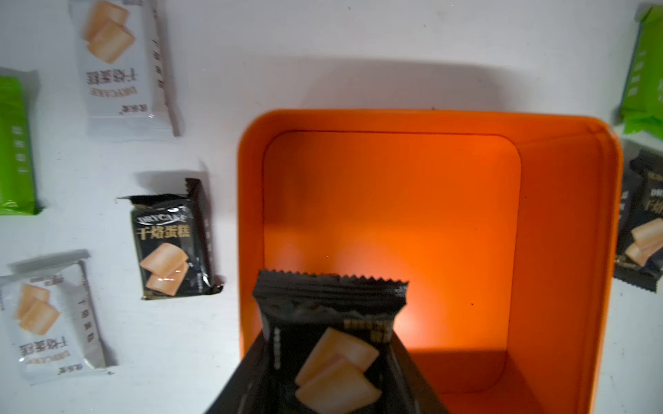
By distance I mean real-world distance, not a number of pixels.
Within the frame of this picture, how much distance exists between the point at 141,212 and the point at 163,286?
47 millimetres

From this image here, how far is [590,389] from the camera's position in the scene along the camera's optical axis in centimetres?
12.2

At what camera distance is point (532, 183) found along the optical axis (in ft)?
0.516

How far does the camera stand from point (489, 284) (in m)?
0.173

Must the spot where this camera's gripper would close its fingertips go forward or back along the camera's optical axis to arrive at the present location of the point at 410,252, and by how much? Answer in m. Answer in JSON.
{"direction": "forward", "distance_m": 0.073}

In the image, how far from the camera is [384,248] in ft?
0.550

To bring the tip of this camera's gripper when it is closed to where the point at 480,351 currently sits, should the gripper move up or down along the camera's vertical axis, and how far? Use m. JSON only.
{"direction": "down", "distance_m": 0.056}

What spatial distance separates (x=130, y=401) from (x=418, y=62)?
1.014 ft

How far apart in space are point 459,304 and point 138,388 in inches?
9.67

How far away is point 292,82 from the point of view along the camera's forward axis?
0.157 meters

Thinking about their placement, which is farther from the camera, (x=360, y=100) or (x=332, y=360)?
(x=360, y=100)

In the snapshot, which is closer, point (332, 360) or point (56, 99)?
point (332, 360)

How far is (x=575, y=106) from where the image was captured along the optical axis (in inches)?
6.54

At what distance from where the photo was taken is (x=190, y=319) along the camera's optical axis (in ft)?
0.554

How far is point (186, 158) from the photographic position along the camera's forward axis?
15.9 centimetres

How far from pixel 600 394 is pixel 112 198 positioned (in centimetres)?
40.1

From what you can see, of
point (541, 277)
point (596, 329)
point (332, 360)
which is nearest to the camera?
point (332, 360)

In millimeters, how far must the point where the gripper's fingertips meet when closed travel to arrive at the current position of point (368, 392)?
28

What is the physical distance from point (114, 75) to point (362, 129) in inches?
6.10

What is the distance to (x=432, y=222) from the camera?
16.7cm

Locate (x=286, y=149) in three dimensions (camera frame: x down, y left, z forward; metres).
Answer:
(-0.034, 0.029, 0.158)

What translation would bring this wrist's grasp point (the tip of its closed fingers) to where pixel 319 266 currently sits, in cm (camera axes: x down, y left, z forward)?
(-0.7, 0.6, 7.2)

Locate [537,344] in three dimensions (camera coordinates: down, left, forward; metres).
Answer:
(0.088, -0.139, 0.154)

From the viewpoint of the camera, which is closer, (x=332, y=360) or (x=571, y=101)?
(x=332, y=360)

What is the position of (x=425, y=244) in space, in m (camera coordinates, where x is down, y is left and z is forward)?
(0.028, -0.071, 0.168)

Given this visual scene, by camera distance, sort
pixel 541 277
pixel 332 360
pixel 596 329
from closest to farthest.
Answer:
pixel 332 360 → pixel 596 329 → pixel 541 277

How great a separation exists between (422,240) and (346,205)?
0.060 metres
